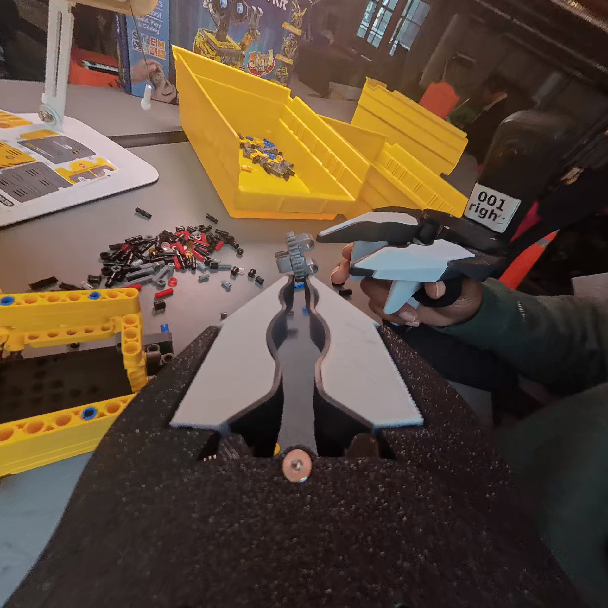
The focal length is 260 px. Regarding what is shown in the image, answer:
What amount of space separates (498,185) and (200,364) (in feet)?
0.827

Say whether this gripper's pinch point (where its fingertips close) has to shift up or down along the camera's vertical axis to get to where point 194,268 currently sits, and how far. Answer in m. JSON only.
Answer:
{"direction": "up", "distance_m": 0.022}

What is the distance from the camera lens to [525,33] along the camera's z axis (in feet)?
11.677

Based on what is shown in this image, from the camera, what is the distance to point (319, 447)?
201 mm

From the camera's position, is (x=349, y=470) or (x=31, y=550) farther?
(x=31, y=550)

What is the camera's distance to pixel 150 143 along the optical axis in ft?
1.263

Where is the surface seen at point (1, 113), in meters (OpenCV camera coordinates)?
(-0.353, -0.222, 0.297)

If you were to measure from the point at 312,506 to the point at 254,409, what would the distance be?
27 millimetres

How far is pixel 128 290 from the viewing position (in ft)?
0.478

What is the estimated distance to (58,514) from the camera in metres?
0.132

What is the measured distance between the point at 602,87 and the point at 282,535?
622.2 centimetres

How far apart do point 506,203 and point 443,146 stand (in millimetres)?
521

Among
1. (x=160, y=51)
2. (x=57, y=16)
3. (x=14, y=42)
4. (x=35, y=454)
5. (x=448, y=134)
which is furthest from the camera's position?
(x=14, y=42)

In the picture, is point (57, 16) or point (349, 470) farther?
point (57, 16)

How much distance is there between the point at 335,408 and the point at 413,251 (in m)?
0.129

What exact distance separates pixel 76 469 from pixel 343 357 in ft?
0.567

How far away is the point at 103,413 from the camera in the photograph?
4.27 inches

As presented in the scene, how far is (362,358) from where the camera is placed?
8.3cm

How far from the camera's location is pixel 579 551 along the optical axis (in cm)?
16.3

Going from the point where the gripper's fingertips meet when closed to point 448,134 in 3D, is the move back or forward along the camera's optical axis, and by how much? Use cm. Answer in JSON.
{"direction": "forward", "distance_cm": 43.3}

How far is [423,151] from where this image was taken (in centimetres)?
62.7

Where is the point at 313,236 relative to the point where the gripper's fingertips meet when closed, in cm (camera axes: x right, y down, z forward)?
(1.5, -9.0, 24.1)

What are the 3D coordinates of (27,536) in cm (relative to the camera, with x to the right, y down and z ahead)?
(-13.5, 11.4, 12.5)

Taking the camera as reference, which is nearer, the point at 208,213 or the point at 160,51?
the point at 208,213

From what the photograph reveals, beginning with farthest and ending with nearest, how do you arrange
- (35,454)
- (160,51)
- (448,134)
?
(448,134) → (160,51) → (35,454)

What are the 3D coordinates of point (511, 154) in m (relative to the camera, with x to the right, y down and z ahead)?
(0.152, -0.110, 0.188)

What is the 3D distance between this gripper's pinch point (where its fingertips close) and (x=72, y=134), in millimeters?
391
